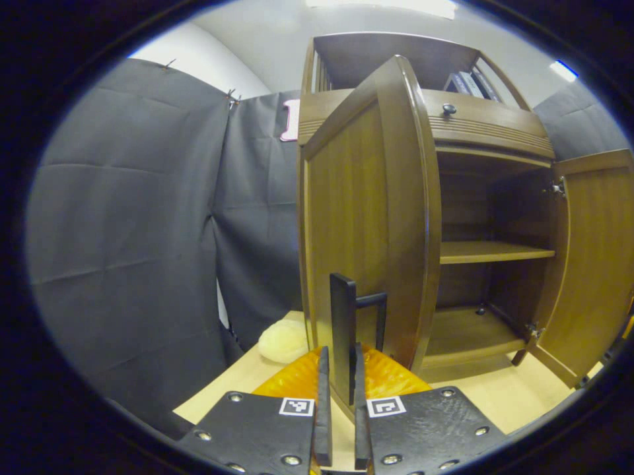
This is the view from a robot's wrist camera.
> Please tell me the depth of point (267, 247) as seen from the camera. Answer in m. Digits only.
0.944
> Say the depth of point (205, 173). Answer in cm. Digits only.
90.3
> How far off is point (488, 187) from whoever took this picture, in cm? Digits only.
55.3
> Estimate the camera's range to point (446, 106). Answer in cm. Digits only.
26.8
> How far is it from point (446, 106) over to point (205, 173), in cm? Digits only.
102.0
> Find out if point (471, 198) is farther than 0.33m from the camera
yep
